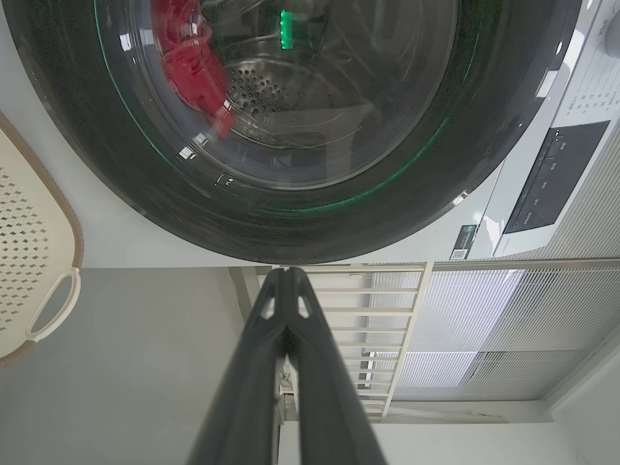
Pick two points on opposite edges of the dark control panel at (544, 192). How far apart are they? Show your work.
Physical size ≈ 15.1 cm
Edge pixels: (525, 230), (579, 125)
Size in pixels = √((579 - 525)² + (230 - 125)²) = 118 px
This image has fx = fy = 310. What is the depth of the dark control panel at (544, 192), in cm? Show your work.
Depth = focal length · physical size / size in pixels = 310 · 15.1 / 118 = 39.7 cm
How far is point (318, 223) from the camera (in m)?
0.40
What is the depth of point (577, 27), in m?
0.28
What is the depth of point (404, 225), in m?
0.37
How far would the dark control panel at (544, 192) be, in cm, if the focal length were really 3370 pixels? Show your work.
Depth = focal length · physical size / size in pixels = 3370 · 15.1 / 118 = 431.2 cm
